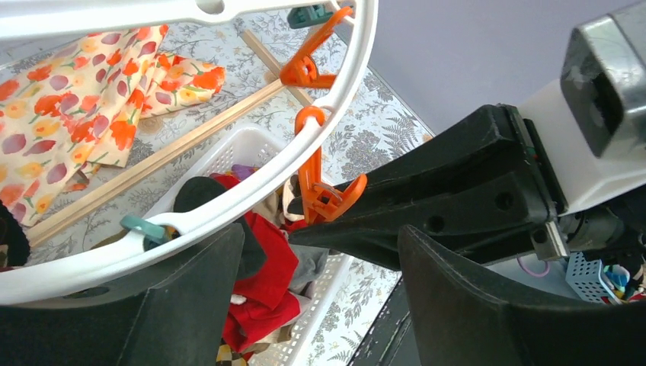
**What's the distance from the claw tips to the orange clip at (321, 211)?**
3.2 centimetres, roughly.

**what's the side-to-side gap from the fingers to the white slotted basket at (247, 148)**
From here, 12.2 centimetres to the left.

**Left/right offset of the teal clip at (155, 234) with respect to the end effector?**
Just about 4.8 centimetres to the left.

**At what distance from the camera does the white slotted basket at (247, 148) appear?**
Approximately 52.9 centimetres.

